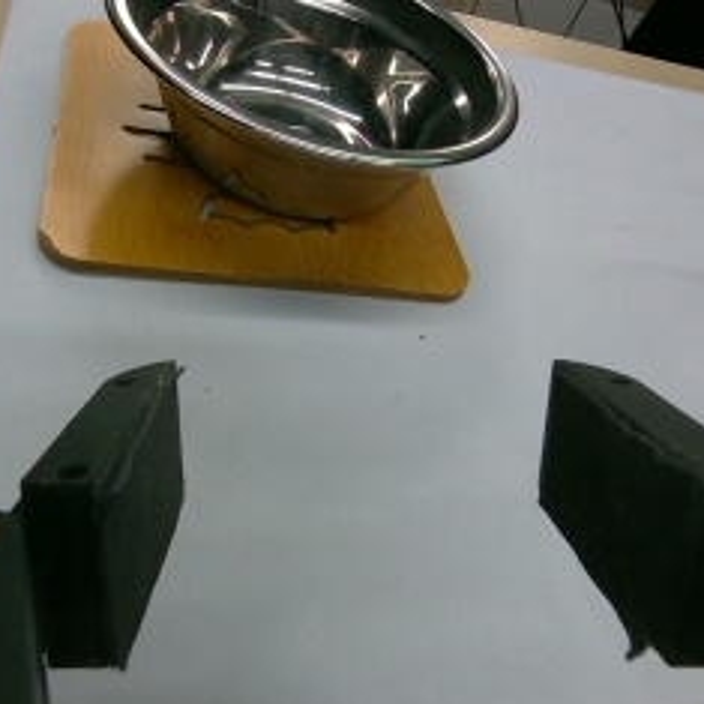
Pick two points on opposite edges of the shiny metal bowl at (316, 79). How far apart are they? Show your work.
Physical span ≈ 11.2 cm
Edge pixels: (166, 112), (516, 112)
Span in the image = 516 − 166 = 350 px
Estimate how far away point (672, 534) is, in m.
0.073
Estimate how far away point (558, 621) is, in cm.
15.9
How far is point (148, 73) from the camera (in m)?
0.251
